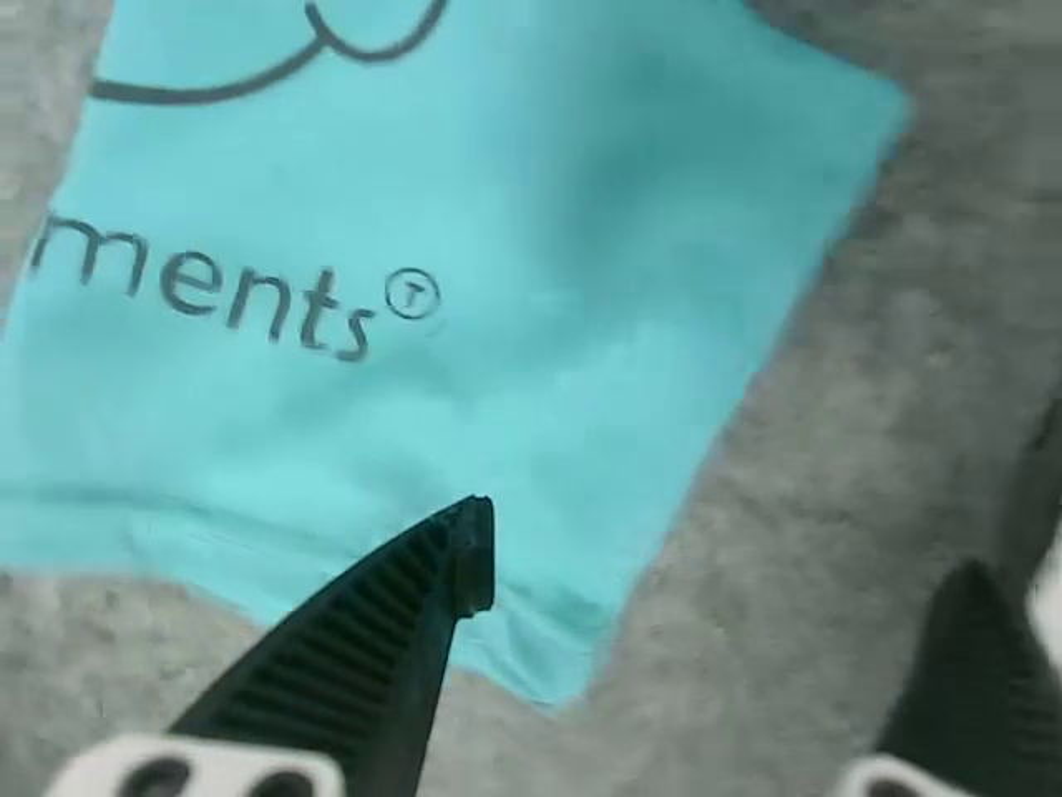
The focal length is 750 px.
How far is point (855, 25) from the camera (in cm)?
15.1
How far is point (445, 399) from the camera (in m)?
0.19
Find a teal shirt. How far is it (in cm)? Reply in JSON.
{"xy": [500, 249], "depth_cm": 17.1}
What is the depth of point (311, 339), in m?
0.18
